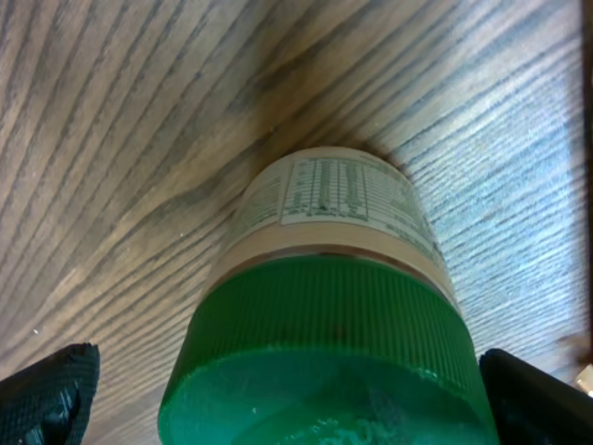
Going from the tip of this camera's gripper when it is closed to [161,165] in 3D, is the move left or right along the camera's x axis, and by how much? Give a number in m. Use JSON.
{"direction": "left", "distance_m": 0.046}

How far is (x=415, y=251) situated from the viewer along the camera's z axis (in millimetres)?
93

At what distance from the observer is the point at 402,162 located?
134 millimetres

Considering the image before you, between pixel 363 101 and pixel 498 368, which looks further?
pixel 363 101

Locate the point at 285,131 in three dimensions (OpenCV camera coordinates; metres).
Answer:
(-0.004, -0.030, 0.132)

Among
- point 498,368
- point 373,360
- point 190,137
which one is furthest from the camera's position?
point 190,137

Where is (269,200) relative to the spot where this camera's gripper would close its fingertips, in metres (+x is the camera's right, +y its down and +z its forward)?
(-0.005, -0.040, 0.012)

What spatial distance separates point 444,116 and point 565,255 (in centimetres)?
7.2

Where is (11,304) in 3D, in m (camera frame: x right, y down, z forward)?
(-0.140, 0.040, 0.192)

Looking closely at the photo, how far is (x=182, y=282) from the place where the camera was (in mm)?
172

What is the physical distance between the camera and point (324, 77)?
0.399 feet

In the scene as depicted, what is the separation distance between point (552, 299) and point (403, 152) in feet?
0.290

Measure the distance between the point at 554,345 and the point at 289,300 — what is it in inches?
6.00

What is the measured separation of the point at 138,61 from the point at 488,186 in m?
0.121

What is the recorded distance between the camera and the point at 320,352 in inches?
2.54

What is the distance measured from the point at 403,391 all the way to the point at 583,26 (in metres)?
0.109

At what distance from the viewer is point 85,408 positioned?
91 millimetres

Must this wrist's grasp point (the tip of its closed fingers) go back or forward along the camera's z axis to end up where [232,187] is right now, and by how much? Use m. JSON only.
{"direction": "forward", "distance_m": 0.050}

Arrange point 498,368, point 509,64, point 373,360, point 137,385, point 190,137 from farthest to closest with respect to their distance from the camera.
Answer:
1. point 137,385
2. point 190,137
3. point 509,64
4. point 498,368
5. point 373,360

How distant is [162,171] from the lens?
0.144 m

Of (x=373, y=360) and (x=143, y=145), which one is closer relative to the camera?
(x=373, y=360)

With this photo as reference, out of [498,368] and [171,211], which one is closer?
[498,368]

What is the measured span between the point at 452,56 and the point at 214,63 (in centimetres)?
7.1

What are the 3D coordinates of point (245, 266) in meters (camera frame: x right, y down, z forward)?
(-0.011, 0.009, 0.086)

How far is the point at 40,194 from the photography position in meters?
0.155

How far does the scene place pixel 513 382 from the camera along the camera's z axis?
81 millimetres

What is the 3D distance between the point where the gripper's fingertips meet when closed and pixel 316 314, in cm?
3.2
